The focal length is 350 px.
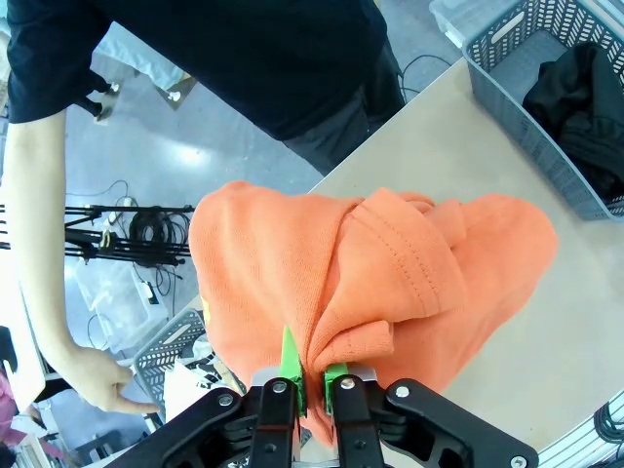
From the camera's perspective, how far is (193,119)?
194.0 centimetres

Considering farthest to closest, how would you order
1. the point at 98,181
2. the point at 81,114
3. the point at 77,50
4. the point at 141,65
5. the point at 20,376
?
the point at 81,114 → the point at 98,181 → the point at 141,65 → the point at 20,376 → the point at 77,50

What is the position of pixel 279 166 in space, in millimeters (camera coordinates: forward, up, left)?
(1659, 327, 150)

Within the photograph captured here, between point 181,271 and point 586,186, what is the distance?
6.251 feet

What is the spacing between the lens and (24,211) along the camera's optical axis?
280 mm

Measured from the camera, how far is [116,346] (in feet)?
6.299

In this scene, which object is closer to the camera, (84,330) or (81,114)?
(84,330)

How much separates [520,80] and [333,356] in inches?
21.61

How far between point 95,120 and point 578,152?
3.147 metres

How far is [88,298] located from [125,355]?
0.481 metres

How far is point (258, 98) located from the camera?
0.550 metres

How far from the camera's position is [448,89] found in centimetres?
50.7

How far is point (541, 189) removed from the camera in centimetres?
44.3

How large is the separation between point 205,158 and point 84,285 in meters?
1.332

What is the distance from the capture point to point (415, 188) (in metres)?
0.524

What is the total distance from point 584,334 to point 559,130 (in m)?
0.301

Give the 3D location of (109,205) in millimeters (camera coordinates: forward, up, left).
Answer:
(2248, 212, 1444)

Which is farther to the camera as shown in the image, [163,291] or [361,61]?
[163,291]

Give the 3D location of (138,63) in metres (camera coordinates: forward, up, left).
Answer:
(1.605, 0.929, 0.934)

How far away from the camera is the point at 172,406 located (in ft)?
1.768

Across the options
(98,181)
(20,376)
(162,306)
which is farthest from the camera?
(98,181)

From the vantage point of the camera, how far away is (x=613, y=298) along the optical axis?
0.382 meters

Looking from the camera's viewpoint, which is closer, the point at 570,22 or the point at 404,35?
the point at 570,22
